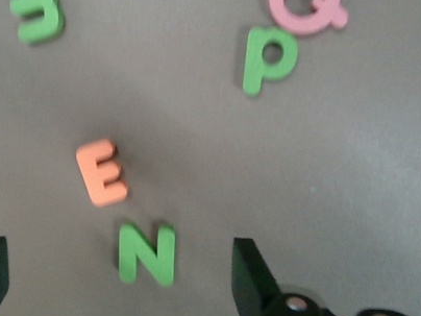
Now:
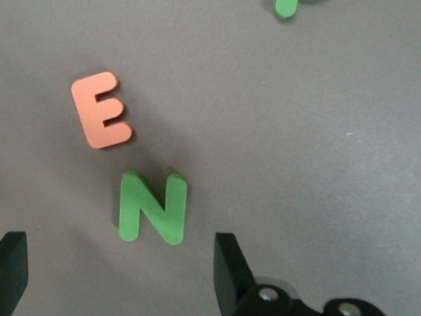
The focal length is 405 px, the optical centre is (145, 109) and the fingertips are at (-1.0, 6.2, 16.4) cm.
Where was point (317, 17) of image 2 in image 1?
[279, 92]
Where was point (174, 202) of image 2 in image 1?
[165, 250]
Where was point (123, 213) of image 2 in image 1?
[122, 260]
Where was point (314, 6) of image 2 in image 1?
[275, 85]
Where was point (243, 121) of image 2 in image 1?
[222, 179]
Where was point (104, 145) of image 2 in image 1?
[105, 203]
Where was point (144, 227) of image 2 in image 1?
[140, 271]
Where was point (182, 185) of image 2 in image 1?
[171, 234]
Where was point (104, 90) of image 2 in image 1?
[104, 156]
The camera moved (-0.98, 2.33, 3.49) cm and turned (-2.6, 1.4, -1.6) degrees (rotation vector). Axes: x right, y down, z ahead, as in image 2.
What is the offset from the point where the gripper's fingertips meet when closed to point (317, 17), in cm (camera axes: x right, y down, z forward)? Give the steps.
Match in image 1: (279, 92)
Lens distortion: small
Corrected for the turn = (279, 92) rotated by (2.6, -1.4, 1.6) degrees = (269, 77)
Shift in y = 77 − 17 = 60 px
Pixels from centre = 77 − 109 = -32 px
Depth = (focal length × move down − pixels from centre × move ahead) / shift = (405 × 2.33 − (-32) × 3.49) / 60 = (943.65 − (-111.68)) / 60 = 1055.33 / 60 = 17.6 cm
Right of the camera = (x − centre x) × depth / focal length = (317 − 145) × 17.6 / 405 = 7.5 cm
Down from the camera = (y − centre y) × depth / focal length = (17 − 109) × 17.6 / 405 = -4.0 cm
Offset = (right, down, depth) − fingertips = (7.5, -4.0, 17.6) − (-1.0, 6.2, 16.4) = (8.5, -10.2, 1.2) cm
Would closing now pinch that exact spot? no
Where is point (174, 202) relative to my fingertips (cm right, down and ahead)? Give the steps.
Match in image 1: (165, 250)
Lens distortion: small
Corrected for the turn = (165, 250) rotated by (2.6, -1.4, 1.6) degrees = (151, 230)
Shift in y = 230 − 202 = 28 px
Pixels from centre = 230 − 109 = 121 px
Depth = (focal length × move down − pixels from centre × move ahead) / shift = (405 × 2.33 − 121 × 3.49) / 28 = (943.65 − 422.29) / 28 = 521.36 / 28 = 18.6 cm
Right of the camera = (x − centre x) × depth / focal length = (174 − 145) × 18.6 / 405 = 1.3 cm
Down from the camera = (y − centre y) × depth / focal length = (202 − 109) × 18.6 / 405 = 4.3 cm
Offset = (right, down, depth) − fingertips = (1.3, 4.3, 18.6) − (-1.0, 6.2, 16.4) = (2.3, -1.9, 2.2) cm
Would closing now pinch that exact spot? no
